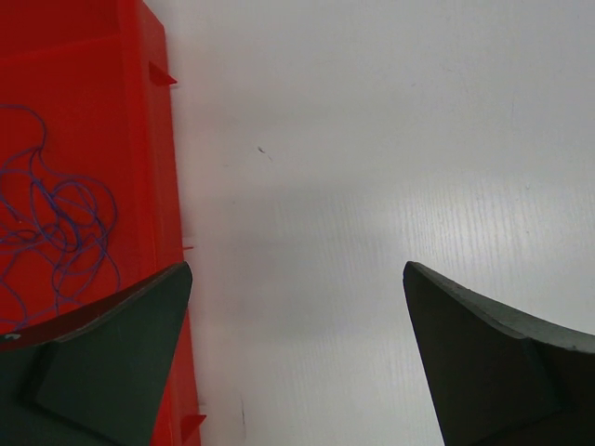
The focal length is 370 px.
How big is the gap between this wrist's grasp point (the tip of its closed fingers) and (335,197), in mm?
163

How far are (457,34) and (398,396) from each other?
0.967 feet

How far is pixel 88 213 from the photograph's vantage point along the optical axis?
336 mm

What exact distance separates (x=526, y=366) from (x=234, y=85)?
309 mm

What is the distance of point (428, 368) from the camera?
0.405 ft

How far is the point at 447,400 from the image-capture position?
10.8 centimetres

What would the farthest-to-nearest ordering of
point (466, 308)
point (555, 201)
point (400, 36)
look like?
point (400, 36) > point (555, 201) > point (466, 308)

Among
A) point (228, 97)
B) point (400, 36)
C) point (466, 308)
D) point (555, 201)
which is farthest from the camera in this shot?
point (228, 97)

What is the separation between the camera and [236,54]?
319 mm

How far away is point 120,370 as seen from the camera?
9.3 cm

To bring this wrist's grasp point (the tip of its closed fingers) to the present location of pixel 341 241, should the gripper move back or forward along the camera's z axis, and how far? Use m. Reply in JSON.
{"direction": "forward", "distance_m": 0.153}

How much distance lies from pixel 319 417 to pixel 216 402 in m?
0.092

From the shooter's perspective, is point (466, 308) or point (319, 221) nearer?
point (466, 308)

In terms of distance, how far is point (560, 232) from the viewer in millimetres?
275

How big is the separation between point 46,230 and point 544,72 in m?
0.450

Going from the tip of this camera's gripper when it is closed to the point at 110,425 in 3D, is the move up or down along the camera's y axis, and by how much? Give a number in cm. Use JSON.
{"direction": "down", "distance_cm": 3.1}

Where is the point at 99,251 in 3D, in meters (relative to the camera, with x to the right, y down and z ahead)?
(-0.183, 0.021, 0.332)

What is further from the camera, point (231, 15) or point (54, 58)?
point (54, 58)

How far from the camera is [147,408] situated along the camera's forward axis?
0.357ft

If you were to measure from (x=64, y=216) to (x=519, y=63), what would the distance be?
413 millimetres

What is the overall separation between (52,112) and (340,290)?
31.7 cm

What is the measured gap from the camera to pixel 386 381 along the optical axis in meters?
0.296

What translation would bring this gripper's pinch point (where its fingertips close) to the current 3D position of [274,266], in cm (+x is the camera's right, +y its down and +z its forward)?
(-2.0, 1.5, 16.2)

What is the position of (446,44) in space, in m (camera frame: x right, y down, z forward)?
(0.118, -0.148, 0.290)

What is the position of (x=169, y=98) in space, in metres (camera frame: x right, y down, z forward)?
(-0.116, -0.116, 0.324)

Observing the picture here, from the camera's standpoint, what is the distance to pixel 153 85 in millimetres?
288
